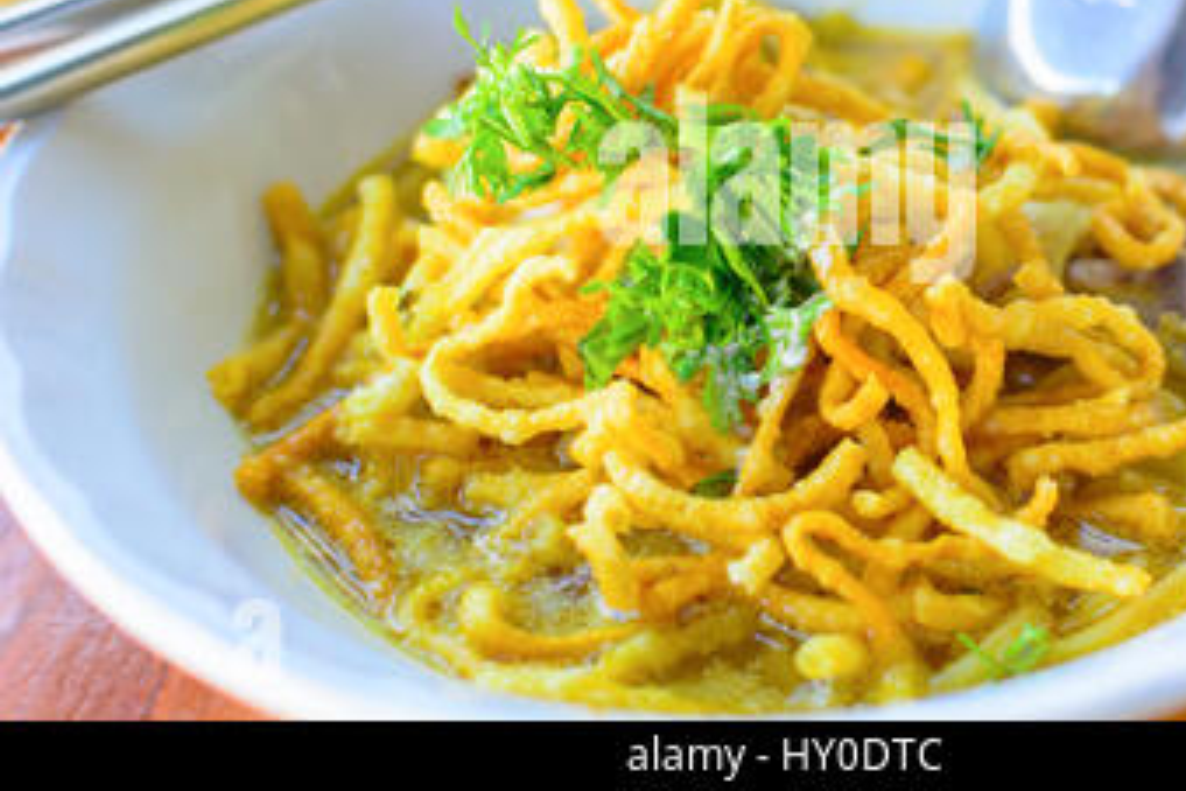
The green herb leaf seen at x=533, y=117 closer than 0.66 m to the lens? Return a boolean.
true

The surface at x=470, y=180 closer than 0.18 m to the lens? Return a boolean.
false

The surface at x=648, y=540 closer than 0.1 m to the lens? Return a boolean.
false

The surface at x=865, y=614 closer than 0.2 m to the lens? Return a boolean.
false

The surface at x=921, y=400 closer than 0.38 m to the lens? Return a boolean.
true

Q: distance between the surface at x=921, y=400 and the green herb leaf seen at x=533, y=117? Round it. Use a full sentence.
The Euclidean distance from the surface at x=921, y=400 to the green herb leaf seen at x=533, y=117 measures 0.05 m.

